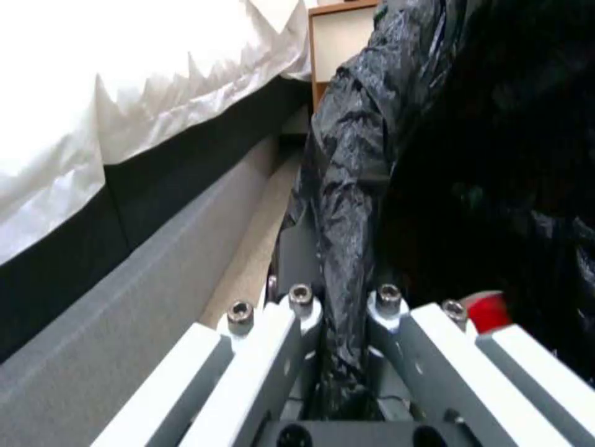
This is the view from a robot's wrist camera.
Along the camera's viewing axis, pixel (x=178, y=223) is 58.8 centimeters out.
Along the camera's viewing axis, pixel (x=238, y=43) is 65.2 centimeters out.
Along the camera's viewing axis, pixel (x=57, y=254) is 38.9 centimeters out.
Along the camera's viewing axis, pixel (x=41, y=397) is 37.7 centimeters out.
